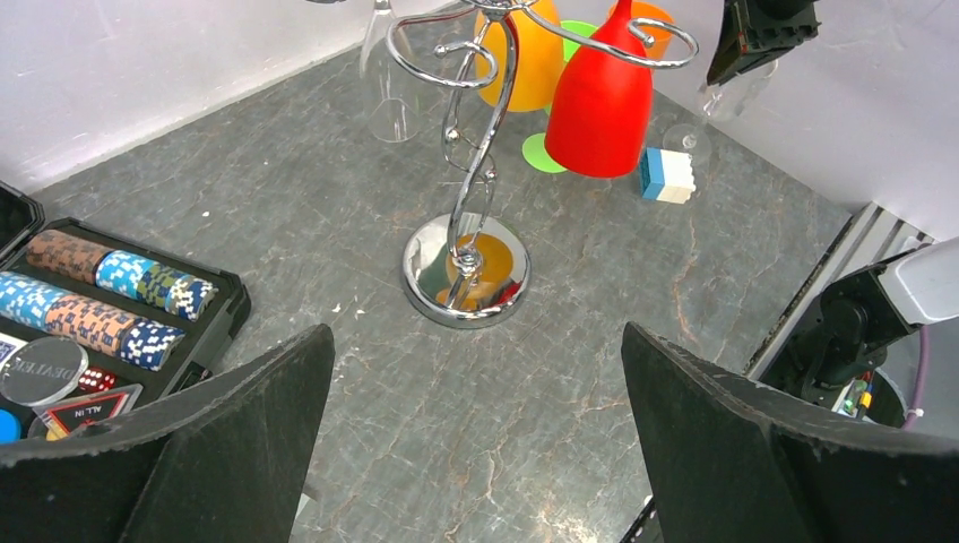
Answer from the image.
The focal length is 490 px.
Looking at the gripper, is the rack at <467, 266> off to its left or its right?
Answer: left
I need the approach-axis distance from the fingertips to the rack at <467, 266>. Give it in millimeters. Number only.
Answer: 258
